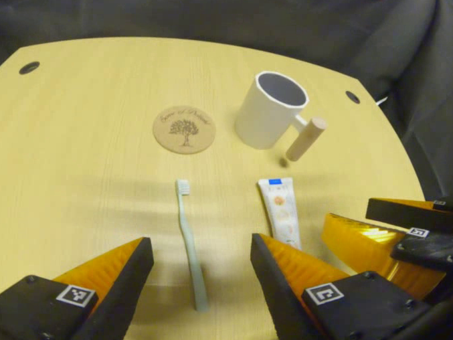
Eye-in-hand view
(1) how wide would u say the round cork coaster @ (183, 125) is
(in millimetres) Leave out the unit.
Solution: 98
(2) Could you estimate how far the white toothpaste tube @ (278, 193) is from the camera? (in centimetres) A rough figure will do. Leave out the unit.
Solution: 26
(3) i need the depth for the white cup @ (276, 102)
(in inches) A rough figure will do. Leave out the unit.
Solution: 10
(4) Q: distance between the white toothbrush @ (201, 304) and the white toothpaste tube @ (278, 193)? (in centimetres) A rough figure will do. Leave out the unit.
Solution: 18
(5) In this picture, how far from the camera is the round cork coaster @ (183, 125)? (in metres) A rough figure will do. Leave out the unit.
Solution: 0.33
